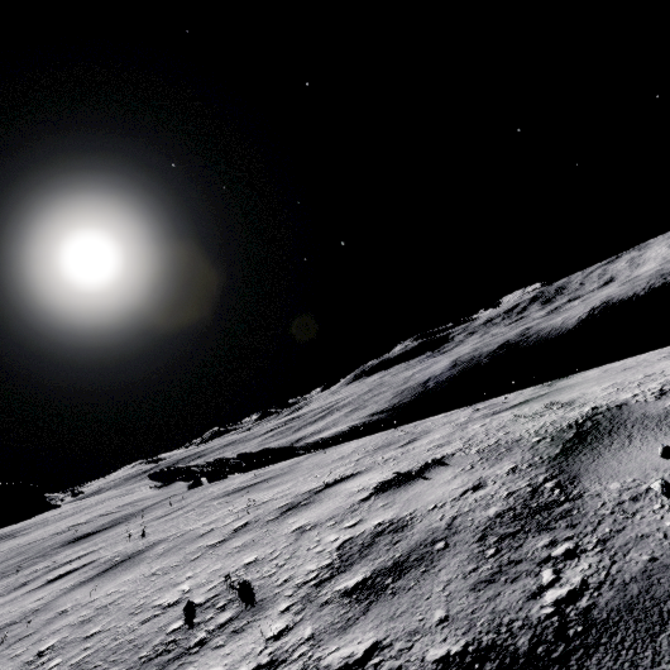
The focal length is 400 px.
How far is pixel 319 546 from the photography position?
6.91 ft

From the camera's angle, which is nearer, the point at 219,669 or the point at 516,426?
the point at 219,669

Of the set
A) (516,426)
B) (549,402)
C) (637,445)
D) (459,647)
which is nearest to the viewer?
(459,647)

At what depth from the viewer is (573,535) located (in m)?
1.24

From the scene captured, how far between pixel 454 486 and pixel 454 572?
0.85 m

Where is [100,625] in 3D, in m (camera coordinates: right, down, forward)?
(-1.33, 1.67, 2.35)

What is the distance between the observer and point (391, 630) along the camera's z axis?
1175mm

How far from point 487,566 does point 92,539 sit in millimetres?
8168

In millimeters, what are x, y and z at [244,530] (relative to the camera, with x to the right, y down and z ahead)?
(-680, 1514, 3107)

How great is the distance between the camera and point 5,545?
17590 millimetres

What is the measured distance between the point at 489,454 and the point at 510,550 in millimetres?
1165

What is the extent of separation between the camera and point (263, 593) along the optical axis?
5.99 feet

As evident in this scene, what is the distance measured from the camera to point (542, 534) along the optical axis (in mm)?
1323

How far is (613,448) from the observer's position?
69.0 inches

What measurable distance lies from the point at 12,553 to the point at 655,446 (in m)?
15.1

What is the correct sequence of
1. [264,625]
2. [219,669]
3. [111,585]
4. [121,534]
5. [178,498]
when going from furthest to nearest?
[178,498], [121,534], [111,585], [264,625], [219,669]

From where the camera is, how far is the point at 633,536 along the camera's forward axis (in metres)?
1.11

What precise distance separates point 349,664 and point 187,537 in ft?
10.1

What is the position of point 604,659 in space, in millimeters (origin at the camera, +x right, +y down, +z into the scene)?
(559, 673, 778)

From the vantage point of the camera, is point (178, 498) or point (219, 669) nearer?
point (219, 669)

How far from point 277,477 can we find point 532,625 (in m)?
5.50

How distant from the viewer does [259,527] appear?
2.99 meters

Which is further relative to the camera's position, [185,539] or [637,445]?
[185,539]
